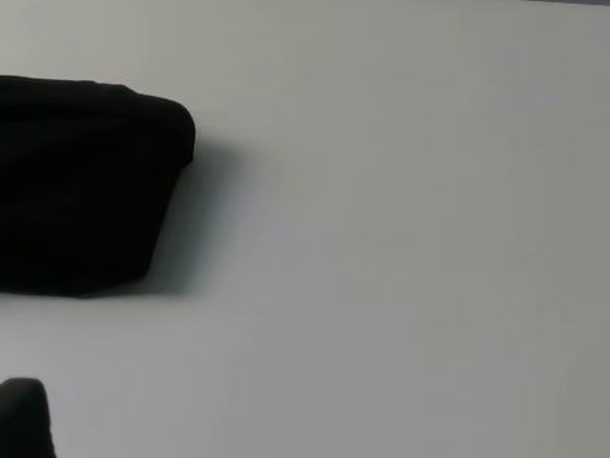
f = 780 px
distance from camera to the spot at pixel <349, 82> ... 57.4cm
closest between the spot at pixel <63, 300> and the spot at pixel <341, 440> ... The spot at pixel <341, 440>
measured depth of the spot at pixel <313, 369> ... 42.0cm
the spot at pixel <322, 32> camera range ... 61.6cm
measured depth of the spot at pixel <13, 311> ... 46.5cm
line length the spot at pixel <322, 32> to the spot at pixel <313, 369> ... 30.3cm
